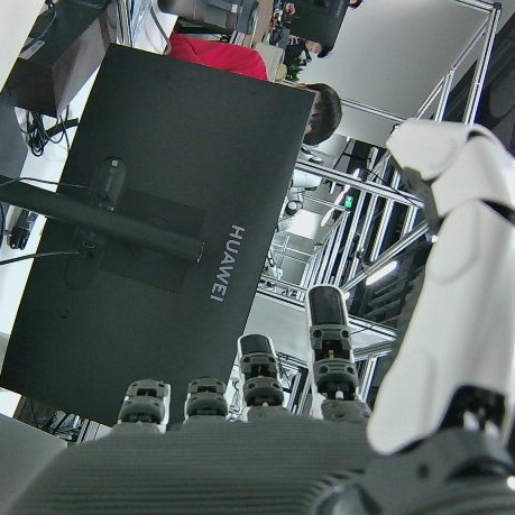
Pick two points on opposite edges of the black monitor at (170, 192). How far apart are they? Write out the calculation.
Actual span ≈ 52.4 cm
Endpoints: (99, 421), (209, 68)
Span in the image = √((209 − 99)² + (421 − 68)²) = 370 px
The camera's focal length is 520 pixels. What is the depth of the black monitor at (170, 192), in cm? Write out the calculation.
Depth = focal length × actual span / span in the image = 520 × 52.4 / 370 = 73.6 cm
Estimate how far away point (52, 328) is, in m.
0.736
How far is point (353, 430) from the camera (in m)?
0.109
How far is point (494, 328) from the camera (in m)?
0.080
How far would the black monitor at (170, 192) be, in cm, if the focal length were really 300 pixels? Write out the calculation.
Depth = focal length × actual span / span in the image = 300 × 52.4 / 370 = 42.5 cm
